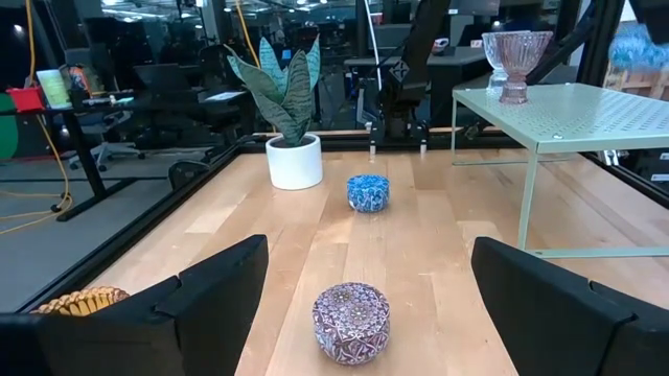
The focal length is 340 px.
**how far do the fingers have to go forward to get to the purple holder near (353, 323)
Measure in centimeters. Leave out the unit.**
12

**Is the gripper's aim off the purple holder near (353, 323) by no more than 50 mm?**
no

